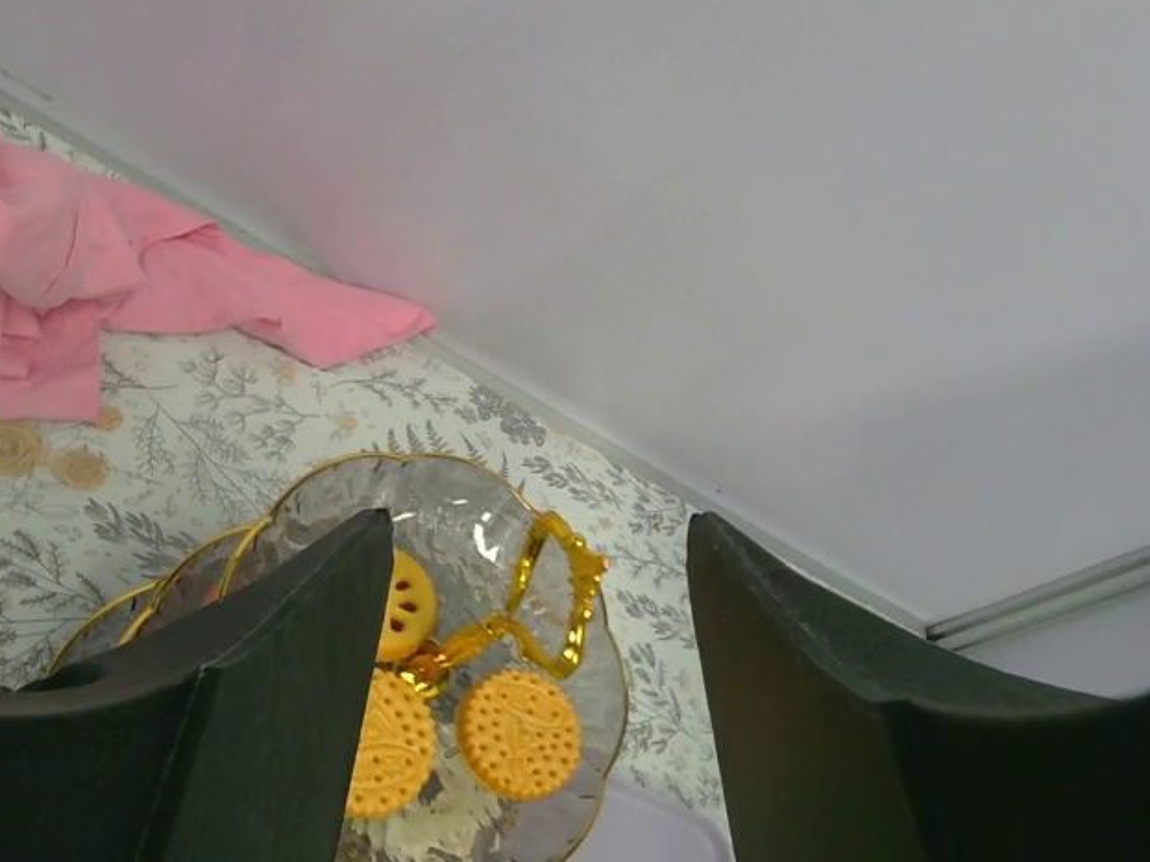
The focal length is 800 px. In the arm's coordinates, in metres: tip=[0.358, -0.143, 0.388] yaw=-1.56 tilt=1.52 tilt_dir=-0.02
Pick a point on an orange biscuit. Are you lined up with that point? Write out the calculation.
Orange biscuit: at (518, 727)
Where the gripper would land if lowered straight down: (140, 830)
Gap right in the picture: about 0.085 m
Gap up in the picture: about 0.011 m
Picture right, in the arm's axes = (cos(yaw), sin(yaw)) = (cos(-1.56), sin(-1.56)) = (0.011, -1.000)
Picture up, in the arm's axes = (-sin(yaw), cos(yaw)) = (1.000, 0.011)
Move = gap right * picture right + gap up * picture up = 0.085 * (0.011, -1.000) + 0.011 * (1.000, 0.011) = (0.012, -0.085) m
Target = tip + move = (0.358, -0.143) + (0.012, -0.085) = (0.370, -0.228) m
Length of the move = sqrt(0.012^2 + (-0.085)^2) = 0.086 m
Lined up (within 0.02 m)? 0.086 >= 0.02, so no
